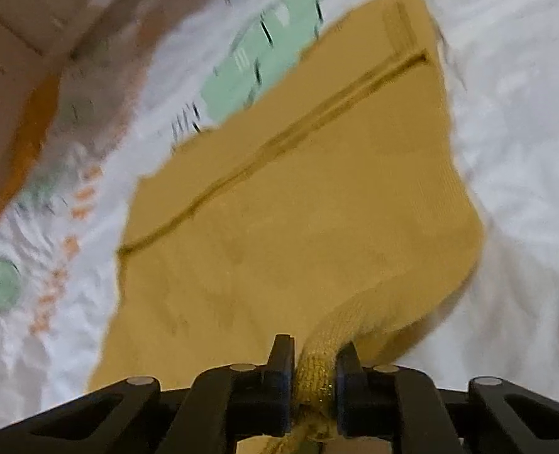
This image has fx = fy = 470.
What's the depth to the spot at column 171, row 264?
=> Roughly 41.9cm.
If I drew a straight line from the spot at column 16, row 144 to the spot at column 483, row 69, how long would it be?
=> Roughly 128.5cm.
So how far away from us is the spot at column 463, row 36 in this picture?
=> Roughly 30.0cm.
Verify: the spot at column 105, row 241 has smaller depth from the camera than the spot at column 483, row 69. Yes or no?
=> No.
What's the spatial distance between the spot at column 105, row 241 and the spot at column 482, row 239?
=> Roughly 51.3cm.
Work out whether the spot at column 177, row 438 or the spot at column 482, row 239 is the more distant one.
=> The spot at column 482, row 239.
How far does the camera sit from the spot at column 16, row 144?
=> Roughly 118.5cm.
